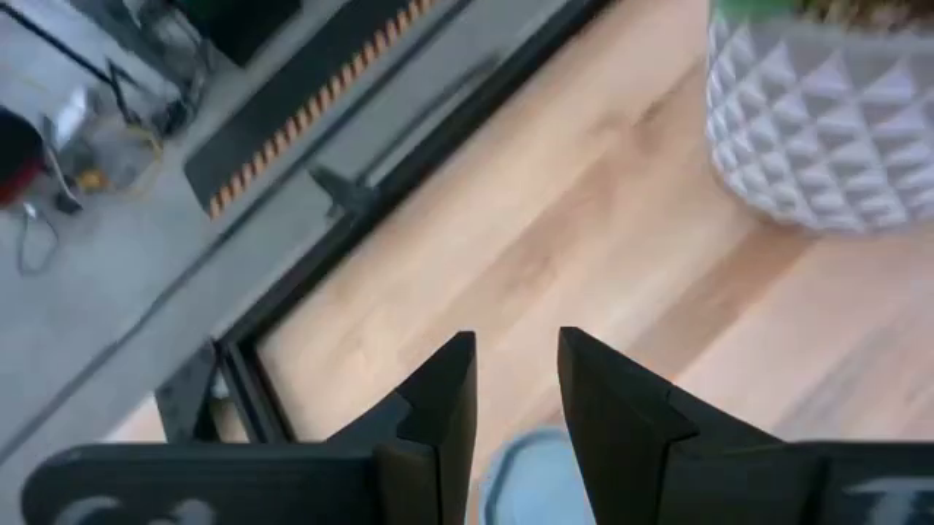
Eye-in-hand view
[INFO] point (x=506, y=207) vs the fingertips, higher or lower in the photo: Higher.
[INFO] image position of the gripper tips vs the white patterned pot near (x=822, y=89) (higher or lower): Lower.
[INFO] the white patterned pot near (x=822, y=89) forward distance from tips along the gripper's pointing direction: 0.081m.
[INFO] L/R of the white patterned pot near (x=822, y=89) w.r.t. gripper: Right.
